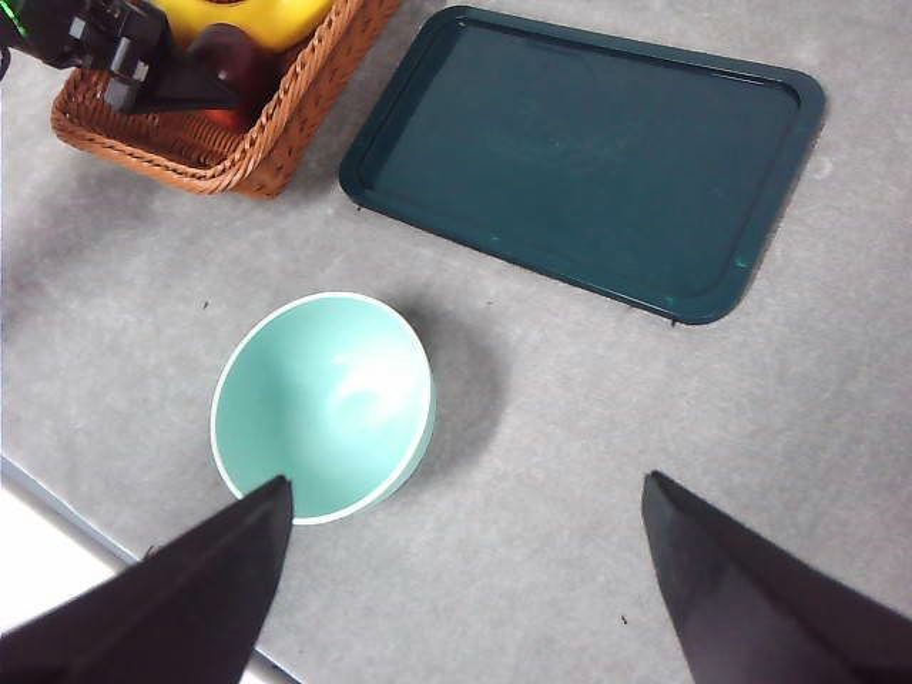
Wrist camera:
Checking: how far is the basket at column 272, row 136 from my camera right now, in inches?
15.3
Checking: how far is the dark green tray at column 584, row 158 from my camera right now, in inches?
15.3
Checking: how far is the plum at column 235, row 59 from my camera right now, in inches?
16.9
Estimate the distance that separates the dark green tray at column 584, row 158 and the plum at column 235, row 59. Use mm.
241
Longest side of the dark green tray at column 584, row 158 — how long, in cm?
27.0
